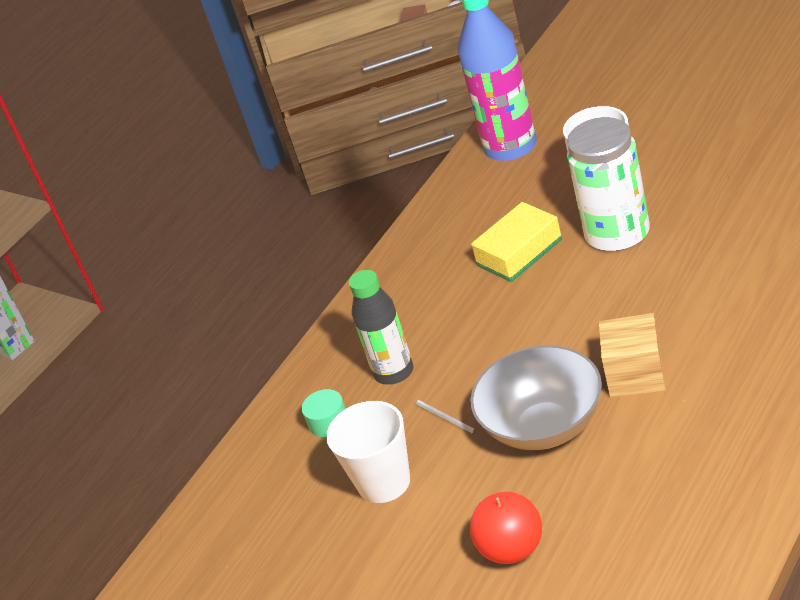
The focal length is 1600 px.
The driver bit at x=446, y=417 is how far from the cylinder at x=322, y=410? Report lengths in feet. about 0.4 feet
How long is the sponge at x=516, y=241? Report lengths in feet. about 0.3 feet
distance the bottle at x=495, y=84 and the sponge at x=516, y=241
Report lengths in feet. about 0.7 feet
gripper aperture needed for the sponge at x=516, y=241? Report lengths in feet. about 0.2 feet
